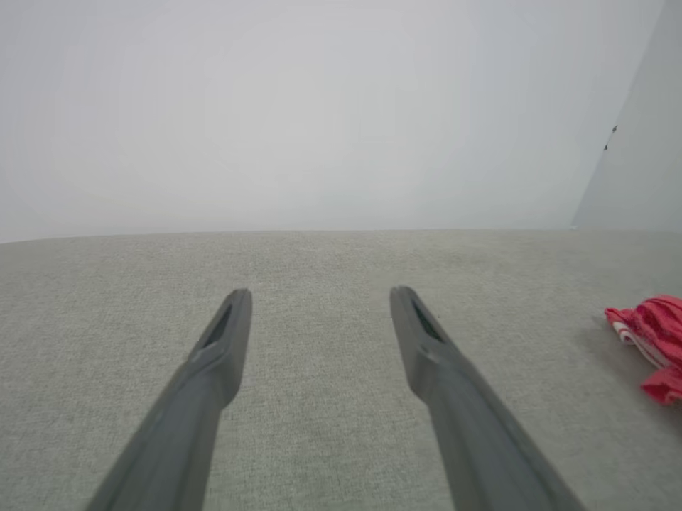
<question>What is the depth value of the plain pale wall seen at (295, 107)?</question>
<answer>20 in.</answer>
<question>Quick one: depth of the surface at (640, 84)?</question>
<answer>25 in.</answer>
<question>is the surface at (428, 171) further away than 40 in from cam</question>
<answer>No.</answer>
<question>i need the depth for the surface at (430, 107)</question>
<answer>22 in.</answer>
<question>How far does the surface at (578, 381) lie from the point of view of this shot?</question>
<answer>10 in.</answer>
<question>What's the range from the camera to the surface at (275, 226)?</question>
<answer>24 in.</answer>
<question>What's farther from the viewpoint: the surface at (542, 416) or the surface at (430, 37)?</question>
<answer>The surface at (430, 37).</answer>
